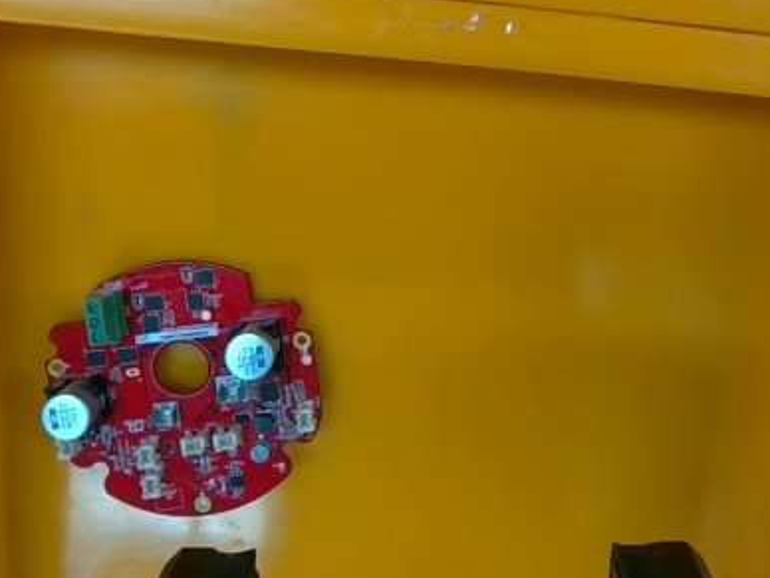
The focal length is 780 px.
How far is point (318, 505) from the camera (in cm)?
29.6
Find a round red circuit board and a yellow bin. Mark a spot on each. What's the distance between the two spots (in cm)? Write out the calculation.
Round red circuit board: pixel (179, 390), depth ~ 27.0 cm
Yellow bin: pixel (560, 265), depth ~ 27.6 cm
Offset in the image plane ~ 14.0 cm
Depth offset = 27.6 - 27.0 = 0.6 cm
Straight-line distance = sqrt(offset in the image plane**2 + depth offset**2) = sqrt(14.0**2 + 0.6**2) = 14.0 cm
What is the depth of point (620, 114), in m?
0.263
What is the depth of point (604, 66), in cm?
19.4
